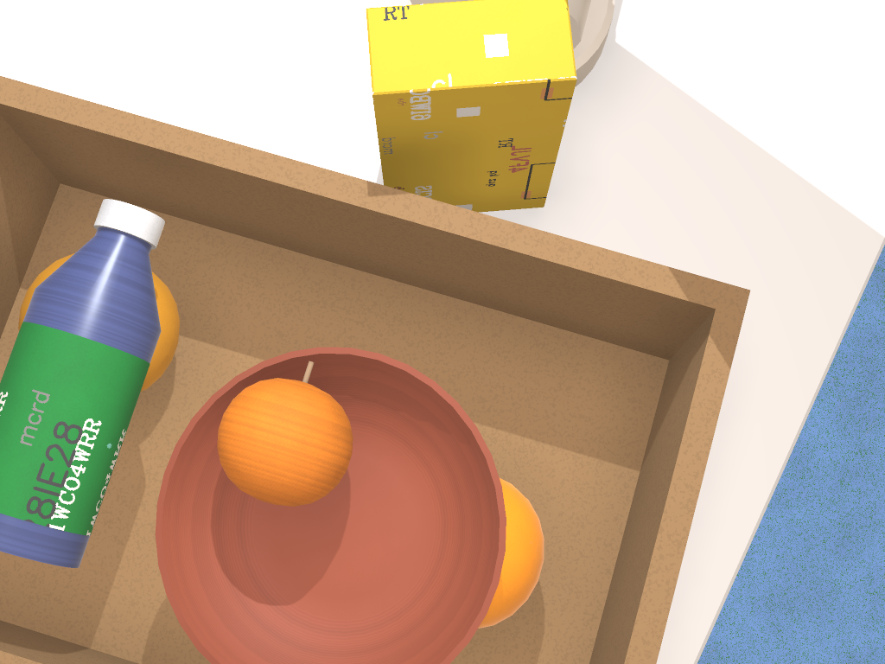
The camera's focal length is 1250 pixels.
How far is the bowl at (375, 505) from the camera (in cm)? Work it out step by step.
True size ≈ 15.9 cm
Opposite edges: (157, 505), (504, 505)
Size in pixels = 504 - 157 = 347 px
Depth = focal length · true size / size in pixels = 1250 · 15.9 / 347 = 57.3 cm
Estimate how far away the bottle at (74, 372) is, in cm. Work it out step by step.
True size ≈ 16.3 cm
Opposite edges: (12, 554), (133, 205)
Size in pixels = √((133 - 12)² + (554 - 205)²) = 369 px
Depth = focal length · true size / size in pixels = 1250 · 16.3 / 369 = 55.2 cm
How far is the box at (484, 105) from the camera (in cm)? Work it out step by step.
True size ≈ 8.8 cm
Opposite edges: (375, 113), (571, 99)
Size in pixels = √((571 - 375)² + (113 - 99)²) = 196 px
Depth = focal length · true size / size in pixels = 1250 · 8.8 / 196 = 56.1 cm
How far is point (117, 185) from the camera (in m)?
0.670
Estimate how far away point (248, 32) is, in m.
0.727
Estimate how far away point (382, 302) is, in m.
0.689
